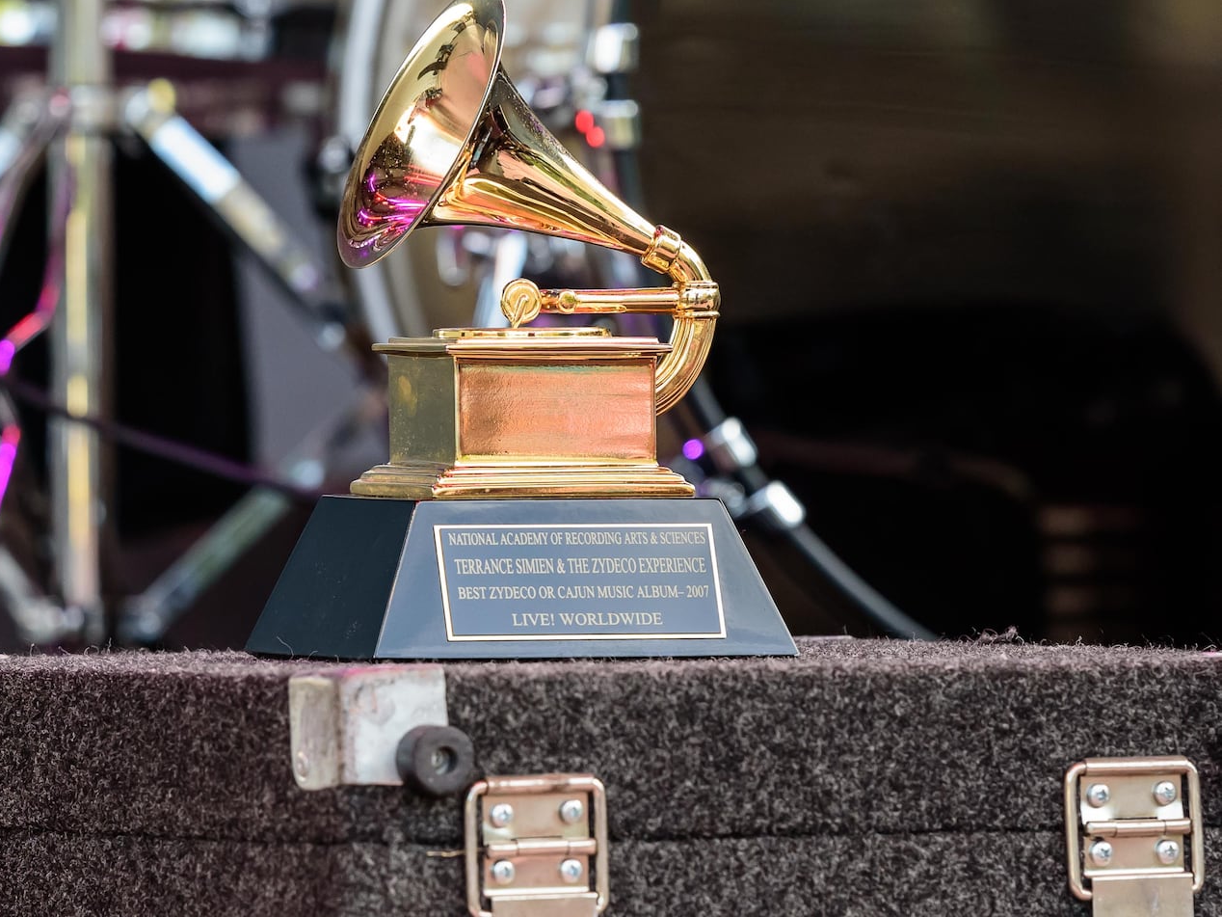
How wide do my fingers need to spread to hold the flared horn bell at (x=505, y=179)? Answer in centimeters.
8.1 cm.
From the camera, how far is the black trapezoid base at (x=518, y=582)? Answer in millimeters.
1066 mm.
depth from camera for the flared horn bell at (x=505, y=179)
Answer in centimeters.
114.2 cm.
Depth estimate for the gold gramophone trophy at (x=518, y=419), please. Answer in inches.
43.3 in.
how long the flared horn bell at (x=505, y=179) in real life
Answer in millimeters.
146 mm.
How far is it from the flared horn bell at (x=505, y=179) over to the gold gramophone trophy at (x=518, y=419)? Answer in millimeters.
94 mm.
